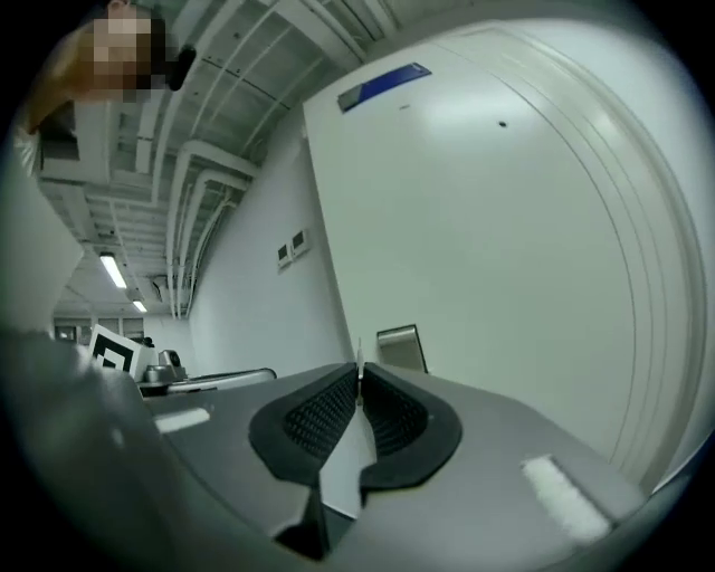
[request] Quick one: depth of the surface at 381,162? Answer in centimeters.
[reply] approx. 35.2 centimeters
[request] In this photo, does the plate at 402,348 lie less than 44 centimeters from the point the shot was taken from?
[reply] yes
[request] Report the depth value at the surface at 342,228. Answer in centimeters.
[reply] approx. 39.3 centimeters
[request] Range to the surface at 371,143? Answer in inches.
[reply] approx. 14.5 inches
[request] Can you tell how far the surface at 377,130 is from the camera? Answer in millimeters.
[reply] approx. 360 millimeters
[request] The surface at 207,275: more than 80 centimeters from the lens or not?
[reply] yes
